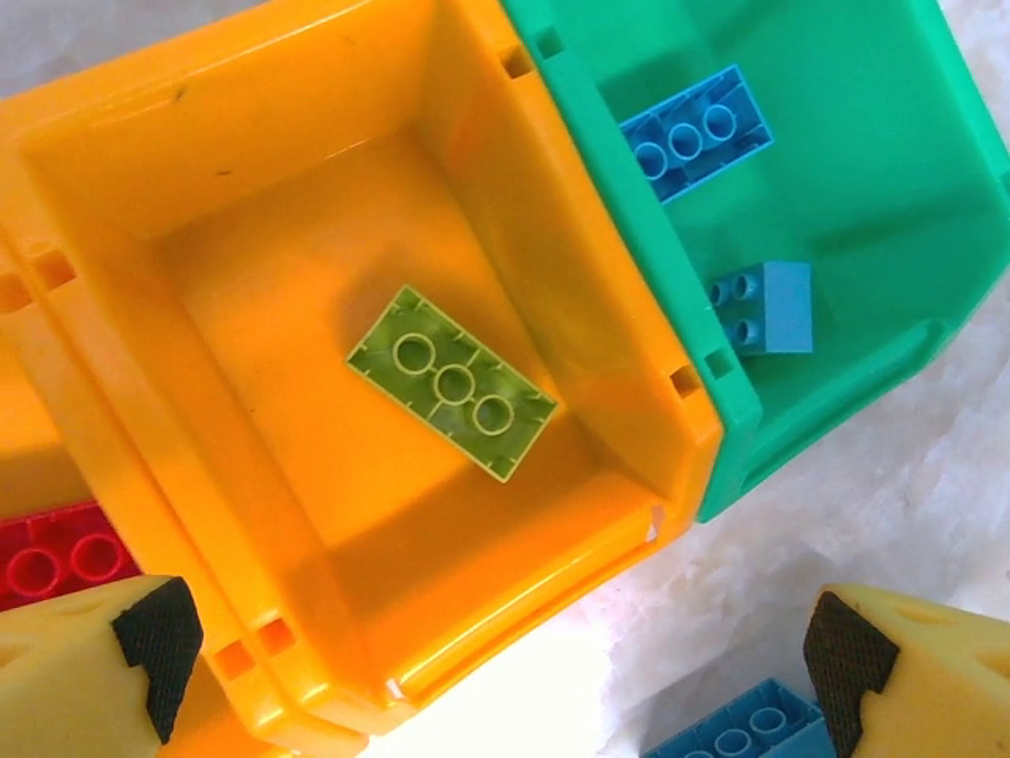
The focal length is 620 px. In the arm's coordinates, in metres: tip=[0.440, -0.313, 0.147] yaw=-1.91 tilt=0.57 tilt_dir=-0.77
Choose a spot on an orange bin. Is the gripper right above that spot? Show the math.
Orange bin: pixel (239, 190)
Spot straight below the gripper: (404, 502)
Offset right in the image: about -0.056 m
Offset up in the image: about 0.101 m
Image right, in the arm's axes = (cos(yaw), sin(yaw)) = (cos(-1.91), sin(-1.91)) = (-0.333, -0.943)
Image up, in the arm's axes = (-sin(yaw), cos(yaw)) = (0.943, -0.333)
Move = offset right * image right + offset up * image up = -0.056 * (-0.333, -0.943) + 0.101 * (0.943, -0.333) = (0.114, 0.019) m
New position = tip + move = (0.440, -0.313) + (0.114, 0.019) = (0.554, -0.294) m
Distance to move = sqrt(0.114^2 + 0.019^2) = 0.116 m
Lined up (within 0.02 m)? 0.116 >= 0.02, so no
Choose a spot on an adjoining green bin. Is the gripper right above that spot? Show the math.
Adjoining green bin: pixel (884, 158)
Spot straight below the gripper: (404, 502)
Offset right in the image: about 0.150 m
Offset up in the image: about 0.116 m
Image right, in the arm's axes = (cos(yaw), sin(yaw)) = (cos(-1.91), sin(-1.91)) = (-0.333, -0.943)
Image up, in the arm's axes = (-sin(yaw), cos(yaw)) = (0.943, -0.333)
Move = offset right * image right + offset up * image up = 0.150 * (-0.333, -0.943) + 0.116 * (0.943, -0.333) = (0.059, -0.180) m
New position = tip + move = (0.440, -0.313) + (0.059, -0.180) = (0.499, -0.493) m
Distance to move = sqrt(0.059^2 + (-0.180)^2) = 0.189 m
Lined up (within 0.02 m)? 0.189 >= 0.02, so no
